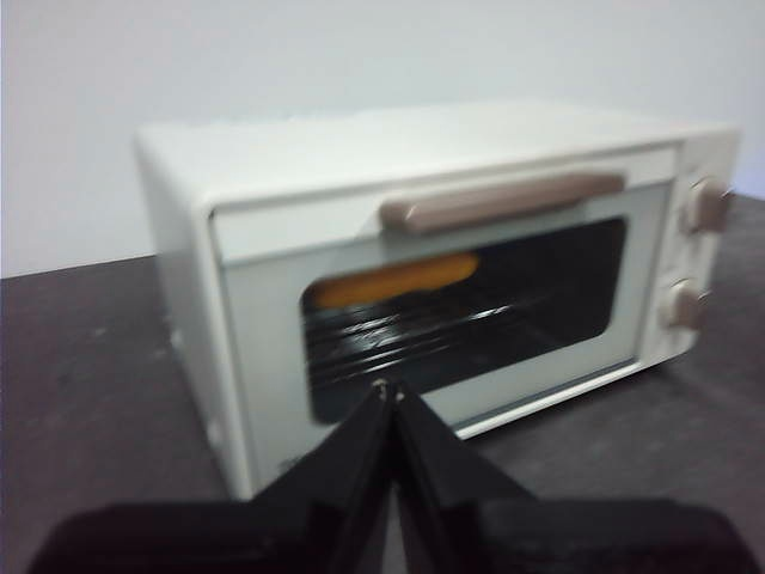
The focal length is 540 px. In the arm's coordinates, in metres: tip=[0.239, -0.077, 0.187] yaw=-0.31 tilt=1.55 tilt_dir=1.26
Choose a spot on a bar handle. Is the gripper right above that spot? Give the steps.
Bar handle: pixel (502, 202)
Where the gripper would land: below the image
Error right in the image ≈ 0.050 m
Error up in the image ≈ 0.145 m
Image right, in the arm's axes = (cos(yaw), sin(yaw)) = (cos(-0.31), sin(-0.31)) = (0.952, -0.305)
Image up, in the arm's axes = (-sin(yaw), cos(yaw)) = (0.305, 0.952)
Move = error right × image right + error up × image up = 0.050 × (0.952, -0.305) + 0.145 × (0.305, 0.952) = (0.092, 0.123) m
New position = tip + move = (0.239, -0.077) + (0.092, 0.123) = (0.331, 0.046) m
Length of the move = √(0.092² + 0.123²) = 0.154 m
Lined up (within 0.02 m)? 0.154 ≥ 0.02, so no
